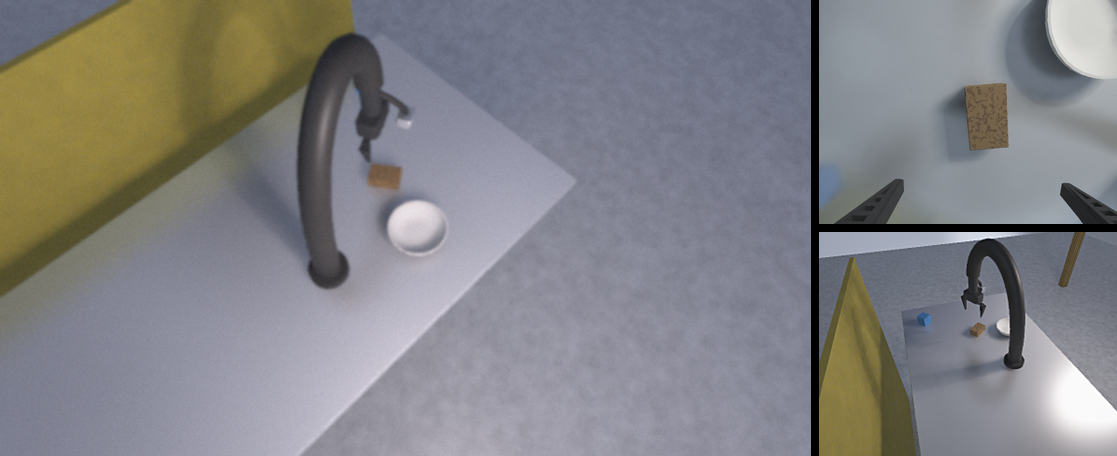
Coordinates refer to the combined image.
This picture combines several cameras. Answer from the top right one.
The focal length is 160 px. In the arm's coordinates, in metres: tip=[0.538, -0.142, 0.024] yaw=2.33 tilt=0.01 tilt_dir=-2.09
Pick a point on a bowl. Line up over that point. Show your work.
Bowl: at (1084, 35)
Where the gripper would land: (974, 135)
Offset right in the picture ≈ 0.128 m
Offset up in the picture ≈ 0.119 m
Picture right, in the arm's axes = (cos(yaw), sin(yaw)) = (cos(2.33), sin(2.33)) = (-0.688, 0.725)
Picture up, in the arm's axes = (-sin(yaw), cos(yaw)) = (-0.725, -0.688)
Move = offset right × picture right + offset up × picture up = 0.128 × (-0.688, 0.725) + 0.119 × (-0.725, -0.688) = (-0.174, 0.011) m
New position = tip + move = (0.538, -0.142) + (-0.174, 0.011) = (0.364, -0.131) m
Length of the move = √((-0.174)² + 0.011²) = 0.174 m
Already lined up (within 0.02 m)? 0.174 ≥ 0.02, so no
